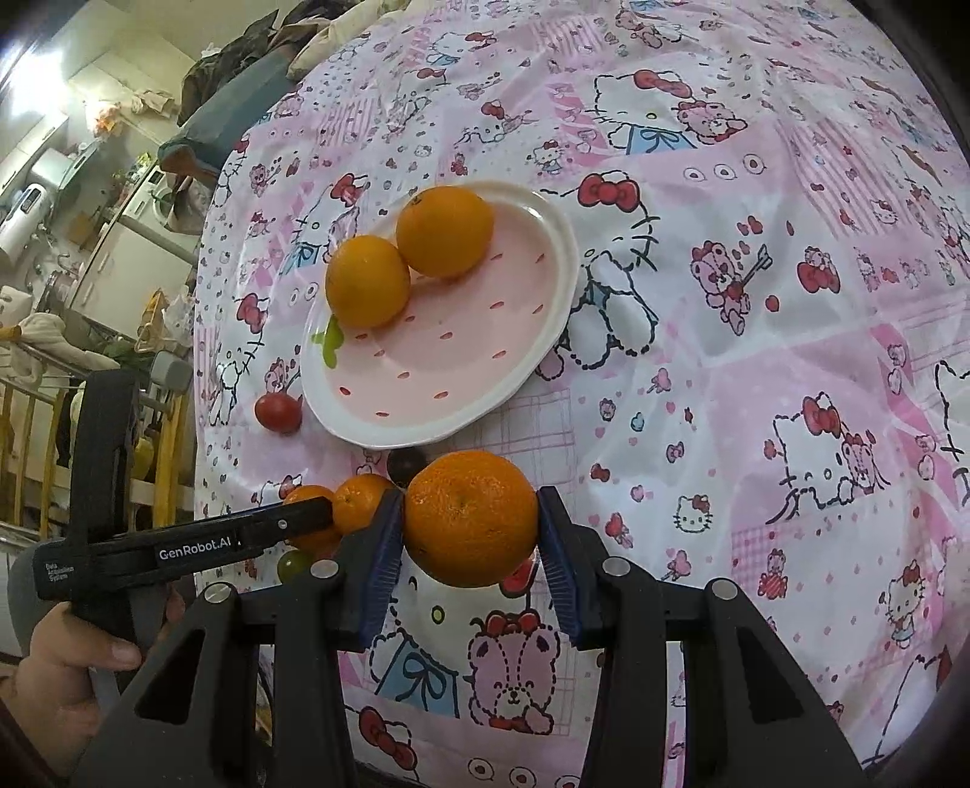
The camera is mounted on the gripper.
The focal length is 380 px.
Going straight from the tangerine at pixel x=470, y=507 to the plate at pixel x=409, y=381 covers 14.5 cm.
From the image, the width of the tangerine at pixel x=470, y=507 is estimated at 3.8 cm.
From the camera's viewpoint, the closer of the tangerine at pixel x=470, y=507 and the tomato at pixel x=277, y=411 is the tangerine.
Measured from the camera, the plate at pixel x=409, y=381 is 23.2 cm away.
